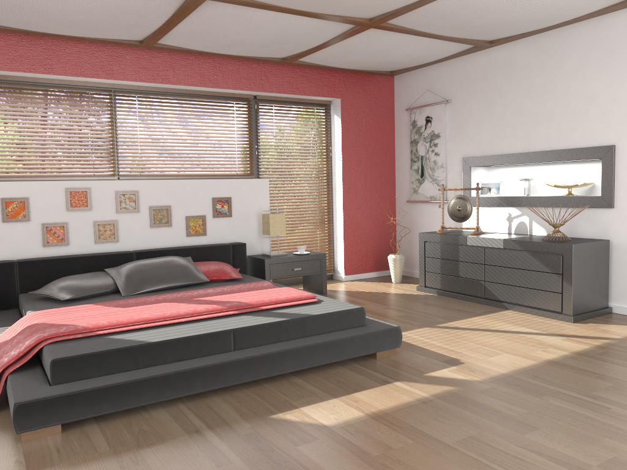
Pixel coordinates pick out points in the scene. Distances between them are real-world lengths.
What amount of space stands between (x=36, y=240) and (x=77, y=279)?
0.77 metres

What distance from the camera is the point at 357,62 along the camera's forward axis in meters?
5.43

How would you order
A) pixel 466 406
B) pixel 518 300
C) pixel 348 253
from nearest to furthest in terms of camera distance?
1. pixel 466 406
2. pixel 518 300
3. pixel 348 253

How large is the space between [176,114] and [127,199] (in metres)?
1.03

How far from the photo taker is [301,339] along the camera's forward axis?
3.21 metres

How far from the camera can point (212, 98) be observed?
5.57 m

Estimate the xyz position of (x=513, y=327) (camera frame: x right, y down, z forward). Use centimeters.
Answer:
(150, 70, 408)

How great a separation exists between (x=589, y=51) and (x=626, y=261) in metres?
1.76

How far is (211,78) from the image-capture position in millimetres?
5362

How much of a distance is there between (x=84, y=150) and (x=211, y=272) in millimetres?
1707

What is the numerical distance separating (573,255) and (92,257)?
3.88m

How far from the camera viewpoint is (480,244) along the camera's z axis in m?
4.91

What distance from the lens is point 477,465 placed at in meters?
2.08

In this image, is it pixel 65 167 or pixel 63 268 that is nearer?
pixel 63 268

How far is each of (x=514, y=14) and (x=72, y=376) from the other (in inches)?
148

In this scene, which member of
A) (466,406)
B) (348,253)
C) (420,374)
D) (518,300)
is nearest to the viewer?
(466,406)

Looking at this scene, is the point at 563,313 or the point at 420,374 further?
the point at 563,313

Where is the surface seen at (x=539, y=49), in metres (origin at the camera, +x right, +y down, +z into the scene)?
(2.04, -1.67, 4.90)

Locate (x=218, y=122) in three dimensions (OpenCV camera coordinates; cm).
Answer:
(-98, -116, 562)

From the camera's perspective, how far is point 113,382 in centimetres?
256

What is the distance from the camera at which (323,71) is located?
604 centimetres

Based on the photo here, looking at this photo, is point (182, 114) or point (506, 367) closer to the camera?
point (506, 367)

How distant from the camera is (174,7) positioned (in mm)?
3810
